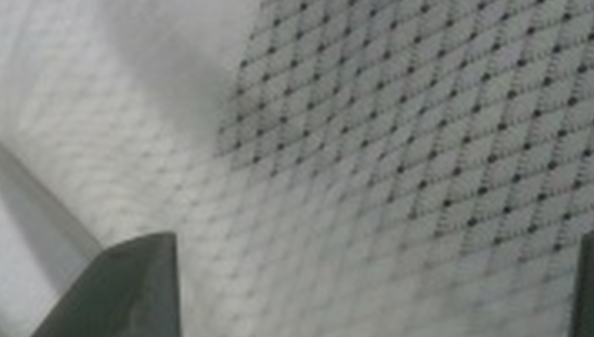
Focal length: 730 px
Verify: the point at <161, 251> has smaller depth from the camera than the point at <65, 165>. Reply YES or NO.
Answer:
YES
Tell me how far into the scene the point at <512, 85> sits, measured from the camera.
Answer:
It's roughly 16.5 centimetres from the lens.
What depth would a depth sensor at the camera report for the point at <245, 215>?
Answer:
It's 19.8 centimetres away.
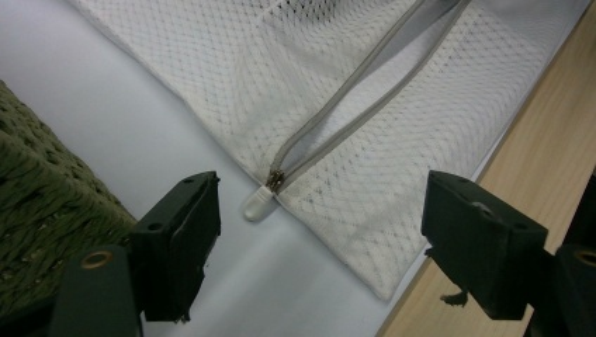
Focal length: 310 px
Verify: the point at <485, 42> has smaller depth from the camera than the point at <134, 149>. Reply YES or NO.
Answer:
NO
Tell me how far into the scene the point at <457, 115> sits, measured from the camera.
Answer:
It's roughly 18.9 centimetres from the lens.
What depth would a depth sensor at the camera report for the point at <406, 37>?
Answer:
It's 23.2 centimetres away.
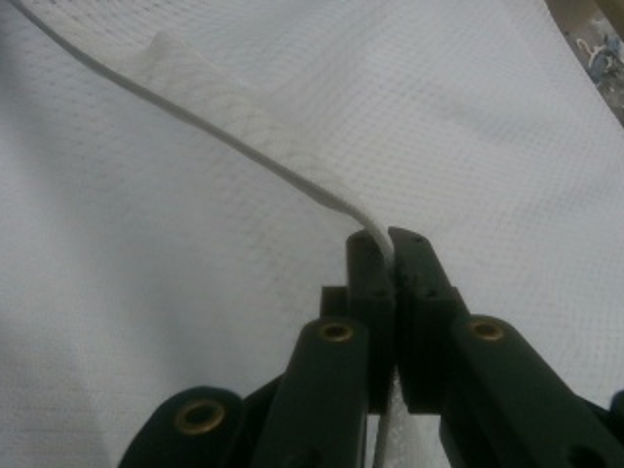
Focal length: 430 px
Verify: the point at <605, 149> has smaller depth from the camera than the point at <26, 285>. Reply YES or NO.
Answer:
NO
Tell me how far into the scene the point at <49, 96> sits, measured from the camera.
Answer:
It's roughly 18.1 centimetres from the lens.
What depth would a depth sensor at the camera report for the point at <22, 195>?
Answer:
It's 16.5 centimetres away.
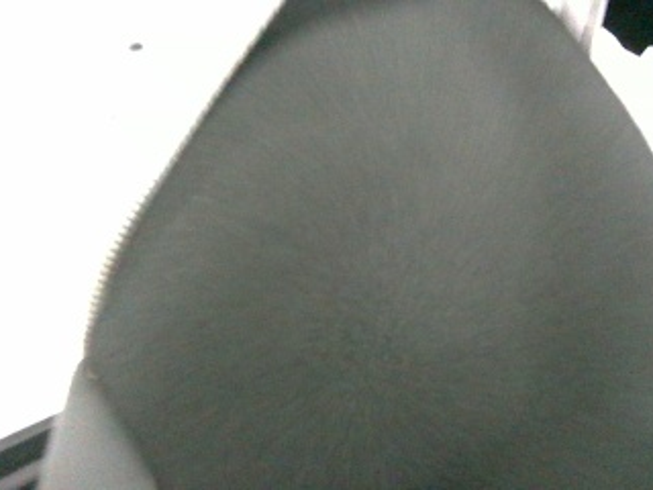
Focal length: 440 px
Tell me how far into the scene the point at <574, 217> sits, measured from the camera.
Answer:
It's roughly 6.0 centimetres from the lens.
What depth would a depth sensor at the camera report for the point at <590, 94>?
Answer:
It's 6.1 centimetres away.
